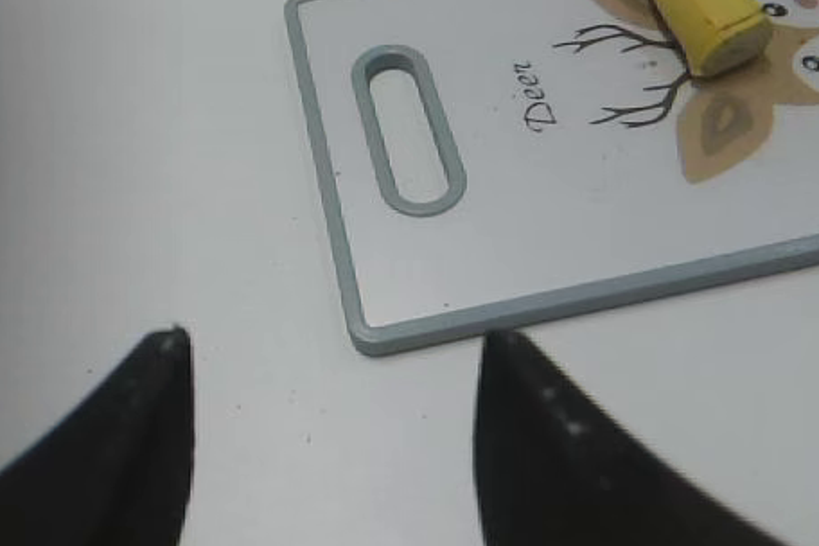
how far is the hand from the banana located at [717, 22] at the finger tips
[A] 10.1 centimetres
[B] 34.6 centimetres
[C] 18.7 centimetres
B

